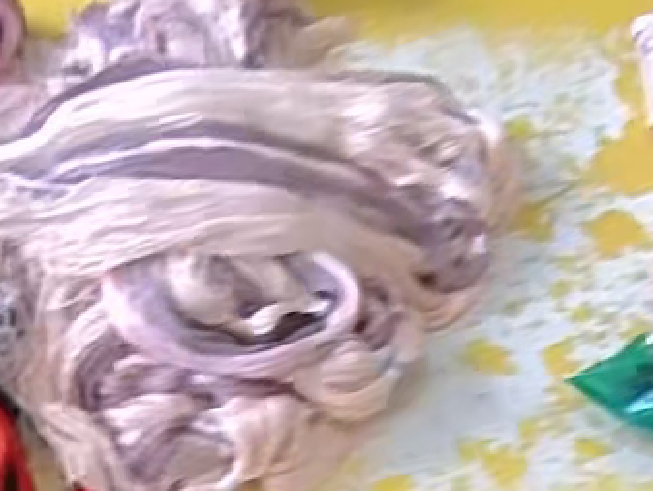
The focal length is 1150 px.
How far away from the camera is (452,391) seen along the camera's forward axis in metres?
0.855

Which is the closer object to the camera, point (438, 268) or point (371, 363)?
point (371, 363)

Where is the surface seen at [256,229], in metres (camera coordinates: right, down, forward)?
(-0.051, -0.011, 0.841)

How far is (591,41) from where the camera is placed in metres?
1.119

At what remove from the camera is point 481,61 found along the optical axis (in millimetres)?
1124

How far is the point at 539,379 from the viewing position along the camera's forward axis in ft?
2.811

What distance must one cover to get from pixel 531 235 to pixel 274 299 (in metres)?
0.232

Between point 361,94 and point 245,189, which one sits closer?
point 245,189

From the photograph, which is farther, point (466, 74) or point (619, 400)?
point (466, 74)

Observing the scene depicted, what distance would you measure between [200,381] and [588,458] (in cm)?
27.2

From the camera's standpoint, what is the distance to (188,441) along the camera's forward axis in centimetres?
76.9

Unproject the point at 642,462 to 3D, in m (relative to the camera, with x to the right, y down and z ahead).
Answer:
(0.210, 0.146, 0.789)

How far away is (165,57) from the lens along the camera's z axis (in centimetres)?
104.3

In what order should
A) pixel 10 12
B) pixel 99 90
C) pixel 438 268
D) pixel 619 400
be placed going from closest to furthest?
pixel 619 400
pixel 438 268
pixel 99 90
pixel 10 12

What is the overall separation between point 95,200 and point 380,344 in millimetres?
245

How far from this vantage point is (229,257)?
2.734 ft

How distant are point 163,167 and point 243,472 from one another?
9.75 inches

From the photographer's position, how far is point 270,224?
0.844 meters

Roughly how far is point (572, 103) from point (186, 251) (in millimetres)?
415

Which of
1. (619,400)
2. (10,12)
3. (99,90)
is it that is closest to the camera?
(619,400)

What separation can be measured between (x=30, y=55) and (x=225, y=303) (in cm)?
47.3

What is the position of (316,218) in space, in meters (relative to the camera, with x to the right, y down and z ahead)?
(-0.008, -0.020, 0.862)

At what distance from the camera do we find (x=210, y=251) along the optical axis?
2.730 ft
